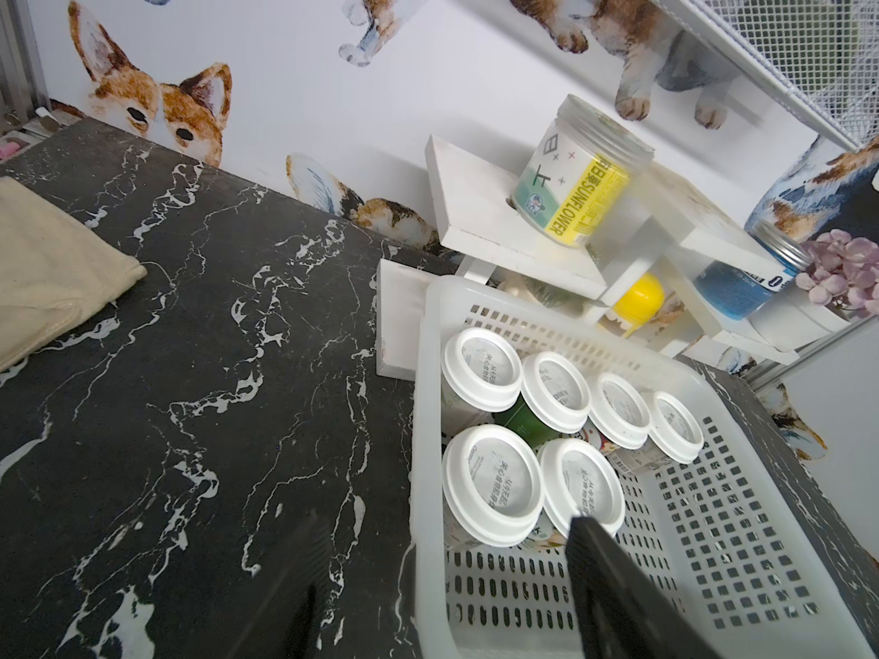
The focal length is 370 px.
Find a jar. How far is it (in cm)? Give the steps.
Pixel: (587, 158)
Opposite edges: (537, 147), (614, 201)
Size in pixels = √((614 - 537)² + (201 - 147)²) = 94 px
Real size ≈ 7.5 cm
Distance from the camera = focal length · real size / size in pixels = 370 · 7.5 / 94 = 29.5 cm
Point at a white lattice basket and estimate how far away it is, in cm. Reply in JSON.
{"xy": [713, 535], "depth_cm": 35.6}
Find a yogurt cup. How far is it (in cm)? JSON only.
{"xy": [490, 473], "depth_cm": 24.3}
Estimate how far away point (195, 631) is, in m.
0.197
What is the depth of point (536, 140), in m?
0.458
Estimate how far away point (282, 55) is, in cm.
39.2
